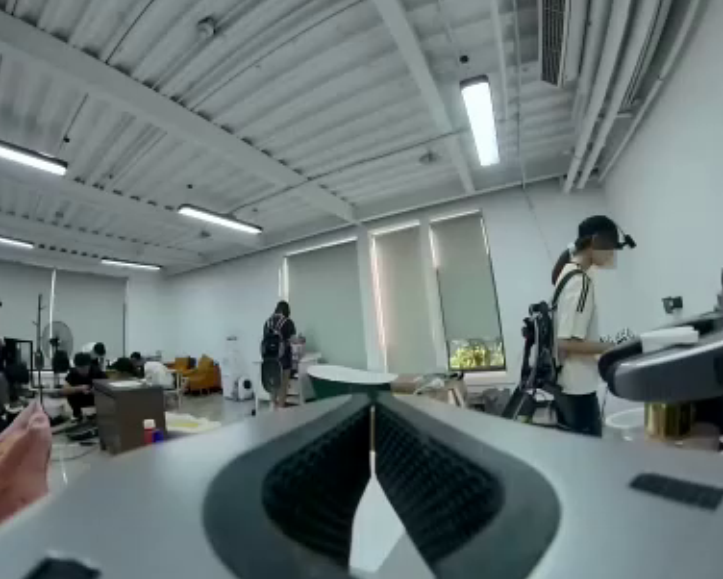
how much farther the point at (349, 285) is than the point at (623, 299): 1.74m
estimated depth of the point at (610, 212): 2.73m
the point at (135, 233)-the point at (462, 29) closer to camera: the point at (462, 29)
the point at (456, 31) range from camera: 1.33m
